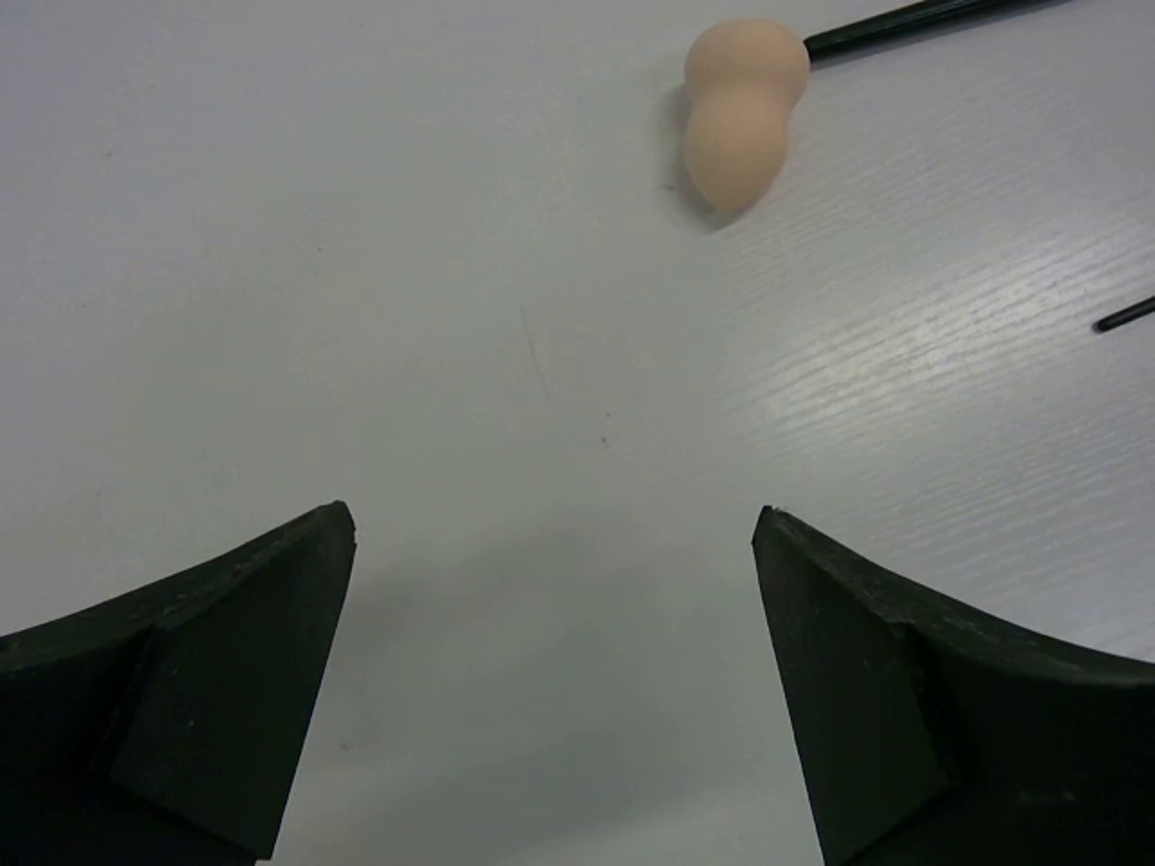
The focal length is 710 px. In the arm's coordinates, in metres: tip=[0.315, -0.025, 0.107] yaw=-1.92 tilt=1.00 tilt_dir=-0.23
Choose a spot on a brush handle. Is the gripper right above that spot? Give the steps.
Brush handle: at (840, 36)
Where the gripper would land: (618, 521)
Gap right in the picture ≈ 0.081 m
Gap up in the picture ≈ 0.163 m
Picture right, in the arm's axes = (cos(yaw), sin(yaw)) = (cos(-1.92), sin(-1.92)) = (-0.342, -0.940)
Picture up, in the arm's axes = (-sin(yaw), cos(yaw)) = (0.940, -0.342)
Move = gap right × picture right + gap up × picture up = 0.081 × (-0.342, -0.940) + 0.163 × (0.940, -0.342) = (0.126, -0.132) m
Target = tip + move = (0.315, -0.025) + (0.126, -0.132) = (0.441, -0.157) m
Length of the move = √(0.126² + (-0.132)²) = 0.182 m
Lined up (within 0.02 m)? 0.182 ≥ 0.02, so no
